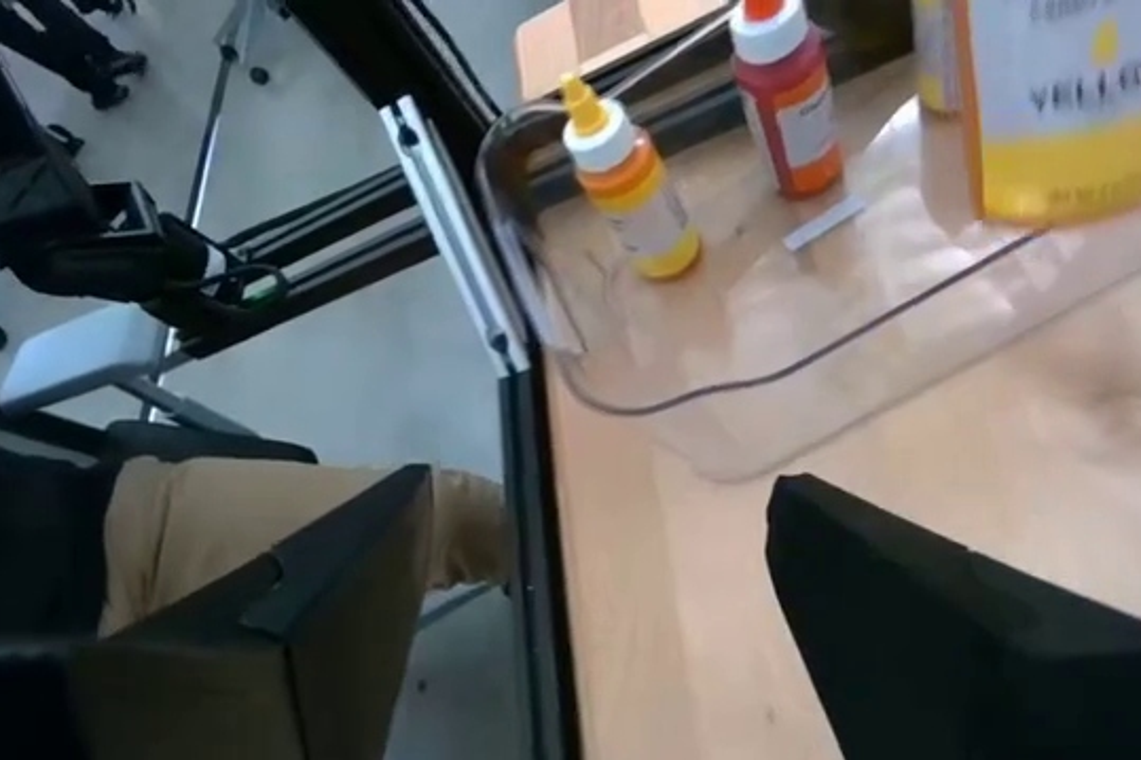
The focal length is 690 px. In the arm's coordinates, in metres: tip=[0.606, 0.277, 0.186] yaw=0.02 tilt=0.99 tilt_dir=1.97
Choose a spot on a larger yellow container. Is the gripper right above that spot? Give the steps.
Larger yellow container: pixel (1040, 106)
Going straight down, the gripper lands at: (823, 656)
Error right in the picture ≈ 0.087 m
Error up in the picture ≈ 0.080 m
Picture right, in the arm's axes = (cos(yaw), sin(yaw)) = (cos(0.02), sin(0.02)) = (1.000, 0.020)
Picture up, in the arm's axes = (-sin(yaw), cos(yaw)) = (-0.020, 1.000)
Move = error right * picture right + error up * picture up = 0.087 * (1.000, 0.020) + 0.080 * (-0.020, 1.000) = (0.085, 0.082) m
Target = tip + move = (0.606, 0.277) + (0.085, 0.082) = (0.691, 0.359) m
Distance to move = sqrt(0.085^2 + 0.082^2) = 0.118 m
Lined up (within 0.02 m)? 0.118 >= 0.02, so no
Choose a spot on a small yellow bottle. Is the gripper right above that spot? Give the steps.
Small yellow bottle: pixel (629, 181)
Going straight down, the gripper lands at: (823, 656)
Error right in the picture ≈ -0.028 m
Error up in the picture ≈ 0.182 m
Picture right, in the arm's axes = (cos(yaw), sin(yaw)) = (cos(0.02), sin(0.02)) = (1.000, 0.020)
Picture up, in the arm's axes = (-sin(yaw), cos(yaw)) = (-0.020, 1.000)
Move = error right * picture right + error up * picture up = -0.028 * (1.000, 0.020) + 0.182 * (-0.020, 1.000) = (-0.032, 0.181) m
Target = tip + move = (0.606, 0.277) + (-0.032, 0.181) = (0.574, 0.458) m
Distance to move = sqrt((-0.032)^2 + 0.181^2) = 0.184 m
Lined up (within 0.02 m)? 0.184 >= 0.02, so no
